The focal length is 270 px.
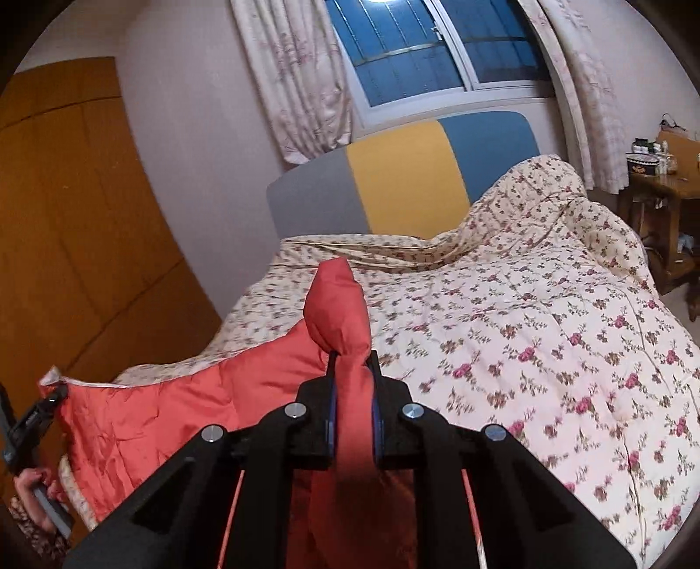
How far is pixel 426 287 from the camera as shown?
26.29 inches

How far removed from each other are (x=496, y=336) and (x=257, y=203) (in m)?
1.356

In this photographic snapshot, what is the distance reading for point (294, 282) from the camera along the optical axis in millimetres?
972

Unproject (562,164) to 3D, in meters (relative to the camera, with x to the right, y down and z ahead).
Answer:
(0.790, -0.479, 0.675)

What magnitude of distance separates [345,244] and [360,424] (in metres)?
0.919

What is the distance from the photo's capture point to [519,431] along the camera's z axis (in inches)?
9.30

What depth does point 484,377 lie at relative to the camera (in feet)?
1.058

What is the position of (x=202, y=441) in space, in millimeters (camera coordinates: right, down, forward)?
(-43, 43, 61)

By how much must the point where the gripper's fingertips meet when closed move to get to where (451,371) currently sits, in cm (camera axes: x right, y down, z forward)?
(14.4, 7.4, 22.6)

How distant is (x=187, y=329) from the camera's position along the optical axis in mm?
1546

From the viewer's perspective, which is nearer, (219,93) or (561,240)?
(561,240)

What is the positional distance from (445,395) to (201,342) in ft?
5.728

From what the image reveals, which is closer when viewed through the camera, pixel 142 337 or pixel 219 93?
pixel 219 93

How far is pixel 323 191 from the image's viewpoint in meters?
0.983

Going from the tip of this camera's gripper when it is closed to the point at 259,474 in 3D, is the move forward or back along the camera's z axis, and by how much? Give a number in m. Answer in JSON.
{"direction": "back", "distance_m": 0.078}

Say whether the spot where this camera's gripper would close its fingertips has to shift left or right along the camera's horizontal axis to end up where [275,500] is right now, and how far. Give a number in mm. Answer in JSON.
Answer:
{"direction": "left", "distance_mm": 17}

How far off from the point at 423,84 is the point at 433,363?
1.411 m

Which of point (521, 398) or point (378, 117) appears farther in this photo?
point (378, 117)

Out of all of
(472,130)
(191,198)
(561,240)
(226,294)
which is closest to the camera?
(561,240)

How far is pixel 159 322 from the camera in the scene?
133.4cm

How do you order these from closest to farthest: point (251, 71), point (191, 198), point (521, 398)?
1. point (521, 398)
2. point (251, 71)
3. point (191, 198)

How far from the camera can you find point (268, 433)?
66 millimetres

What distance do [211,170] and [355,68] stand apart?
99.4 centimetres

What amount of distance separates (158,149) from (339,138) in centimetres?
124.5

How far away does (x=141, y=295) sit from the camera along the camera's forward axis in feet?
4.100

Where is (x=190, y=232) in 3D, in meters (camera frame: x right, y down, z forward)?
(-1.057, -0.408, 1.534)

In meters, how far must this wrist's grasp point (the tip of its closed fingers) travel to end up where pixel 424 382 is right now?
0.268
